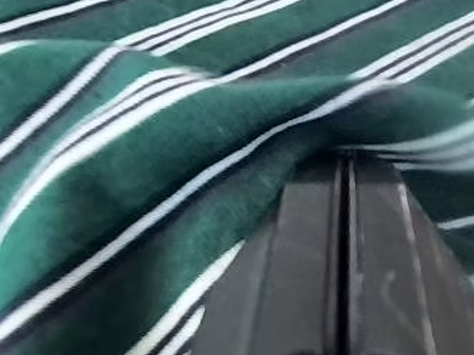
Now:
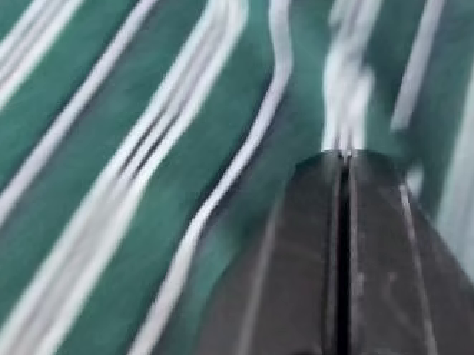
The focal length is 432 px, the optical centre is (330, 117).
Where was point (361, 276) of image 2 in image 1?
on the gripper
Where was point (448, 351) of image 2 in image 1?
on the gripper
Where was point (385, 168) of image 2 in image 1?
on the gripper
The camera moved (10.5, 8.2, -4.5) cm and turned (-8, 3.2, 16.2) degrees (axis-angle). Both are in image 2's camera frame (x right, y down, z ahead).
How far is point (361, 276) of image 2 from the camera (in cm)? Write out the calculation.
Same point in image 1: it moves with the camera, so can't triangulate
Depth ≈ 5.9 cm
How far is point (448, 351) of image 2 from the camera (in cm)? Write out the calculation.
Same point in image 1: it moves with the camera, so can't triangulate
Depth ≈ 5.2 cm
